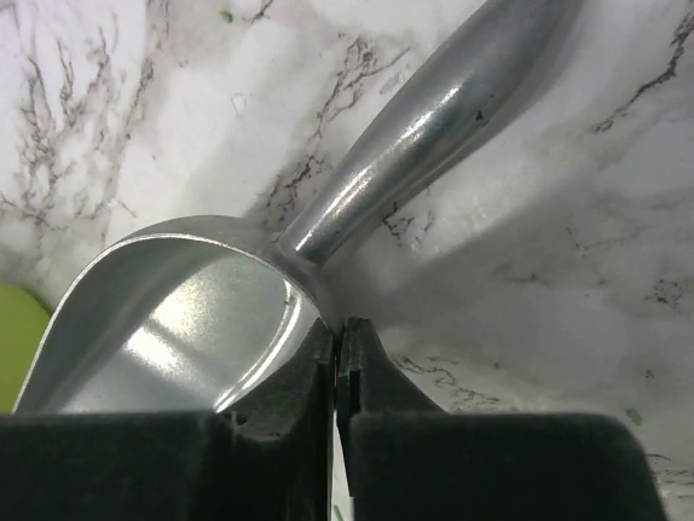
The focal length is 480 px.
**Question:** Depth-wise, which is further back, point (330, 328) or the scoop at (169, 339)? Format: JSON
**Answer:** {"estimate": "scoop at (169, 339)"}

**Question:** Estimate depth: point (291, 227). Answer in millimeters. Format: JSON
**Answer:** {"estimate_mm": 139}

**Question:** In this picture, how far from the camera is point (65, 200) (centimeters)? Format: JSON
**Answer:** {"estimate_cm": 24.5}

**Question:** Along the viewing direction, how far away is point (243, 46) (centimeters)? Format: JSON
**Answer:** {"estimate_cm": 15.7}

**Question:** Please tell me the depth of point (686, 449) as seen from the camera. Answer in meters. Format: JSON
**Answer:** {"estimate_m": 0.116}

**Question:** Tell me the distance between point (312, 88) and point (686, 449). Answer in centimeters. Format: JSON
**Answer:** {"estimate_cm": 14.3}

